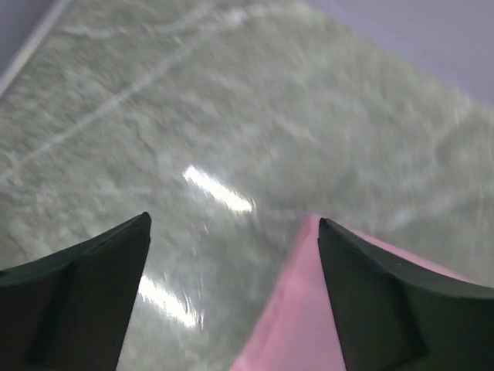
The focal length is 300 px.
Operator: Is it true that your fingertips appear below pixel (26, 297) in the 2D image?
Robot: no
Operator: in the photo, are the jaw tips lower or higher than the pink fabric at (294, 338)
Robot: higher
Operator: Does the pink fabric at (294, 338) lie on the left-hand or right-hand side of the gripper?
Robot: right
